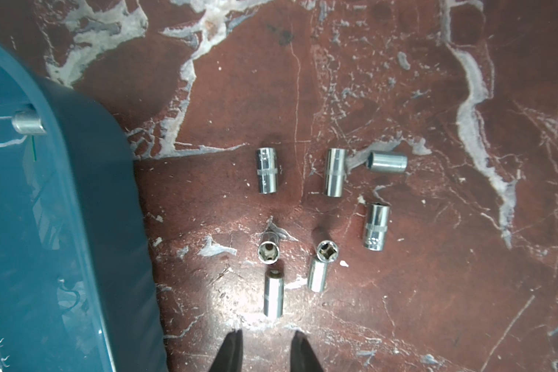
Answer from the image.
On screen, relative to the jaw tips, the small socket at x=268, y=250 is higher.
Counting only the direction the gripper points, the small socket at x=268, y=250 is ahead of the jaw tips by 6 centimetres.
